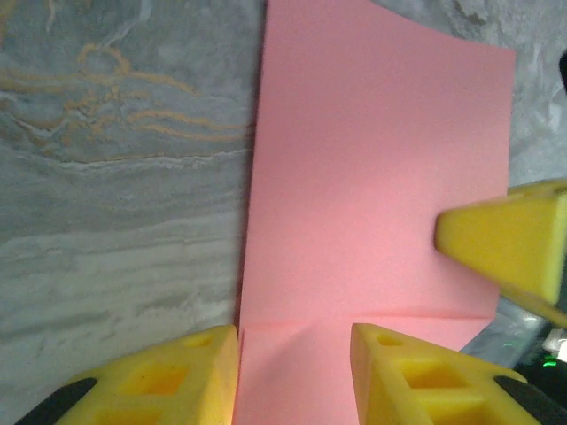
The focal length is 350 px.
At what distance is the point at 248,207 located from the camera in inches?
4.05

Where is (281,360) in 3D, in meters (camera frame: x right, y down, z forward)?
(-0.002, 0.048, 0.112)

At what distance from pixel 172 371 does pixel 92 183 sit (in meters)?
0.044

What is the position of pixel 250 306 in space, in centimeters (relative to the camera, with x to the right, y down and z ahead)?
(-1.2, 2.9, 10.7)

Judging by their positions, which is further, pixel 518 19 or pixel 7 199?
pixel 518 19

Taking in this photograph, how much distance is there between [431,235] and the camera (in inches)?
5.16

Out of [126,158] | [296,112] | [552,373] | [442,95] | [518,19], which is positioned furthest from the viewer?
[552,373]

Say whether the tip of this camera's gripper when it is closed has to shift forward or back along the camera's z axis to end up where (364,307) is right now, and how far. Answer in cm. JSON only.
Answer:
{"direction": "forward", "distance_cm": 3.0}

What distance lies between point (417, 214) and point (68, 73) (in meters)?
0.113

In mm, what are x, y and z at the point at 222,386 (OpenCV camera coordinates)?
(-14, 38, 76)

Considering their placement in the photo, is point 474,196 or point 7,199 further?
point 474,196

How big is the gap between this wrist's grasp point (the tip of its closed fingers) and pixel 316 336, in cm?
2.6

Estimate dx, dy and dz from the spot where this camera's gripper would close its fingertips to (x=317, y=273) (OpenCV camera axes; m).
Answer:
(0.009, -0.015, 0.022)

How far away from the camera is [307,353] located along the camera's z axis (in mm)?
116

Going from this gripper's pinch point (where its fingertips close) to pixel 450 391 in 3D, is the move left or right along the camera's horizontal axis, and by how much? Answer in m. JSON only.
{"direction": "right", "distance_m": 0.026}

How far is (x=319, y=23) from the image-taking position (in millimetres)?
106

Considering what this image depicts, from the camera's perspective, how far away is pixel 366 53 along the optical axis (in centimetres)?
11.6

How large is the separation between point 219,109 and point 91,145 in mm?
32

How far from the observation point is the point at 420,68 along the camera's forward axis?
12.6cm

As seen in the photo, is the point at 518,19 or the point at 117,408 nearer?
the point at 117,408

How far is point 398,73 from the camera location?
122 millimetres

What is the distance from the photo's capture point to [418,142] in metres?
0.127

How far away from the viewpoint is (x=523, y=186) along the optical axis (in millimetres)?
150

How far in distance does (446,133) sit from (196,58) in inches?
3.76

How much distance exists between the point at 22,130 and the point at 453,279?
14.4 cm

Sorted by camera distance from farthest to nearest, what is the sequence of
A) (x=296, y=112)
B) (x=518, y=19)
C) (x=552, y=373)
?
1. (x=552, y=373)
2. (x=518, y=19)
3. (x=296, y=112)

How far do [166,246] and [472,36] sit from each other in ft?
0.568
